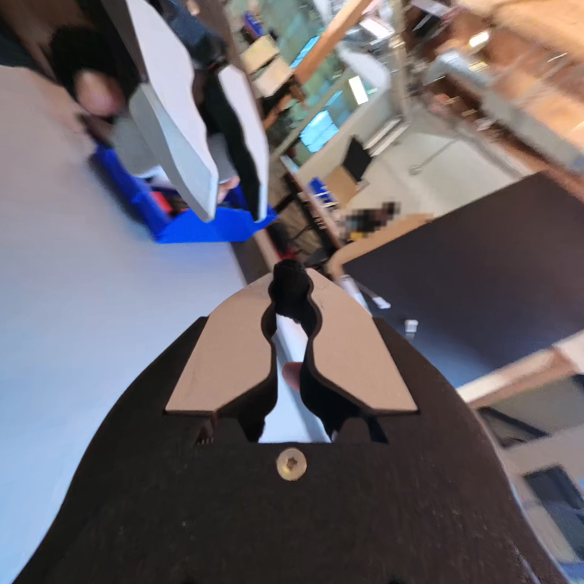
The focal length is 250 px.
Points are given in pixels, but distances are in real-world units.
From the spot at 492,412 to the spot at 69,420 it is 4808 millimetres.
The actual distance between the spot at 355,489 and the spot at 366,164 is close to 2132 millimetres.
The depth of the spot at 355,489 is 46 millimetres.
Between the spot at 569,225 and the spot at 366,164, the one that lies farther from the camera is the spot at 366,164.
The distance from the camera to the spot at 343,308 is 99 millimetres.
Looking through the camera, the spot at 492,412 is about 3540 millimetres away.
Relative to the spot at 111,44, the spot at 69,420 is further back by 101 millimetres.
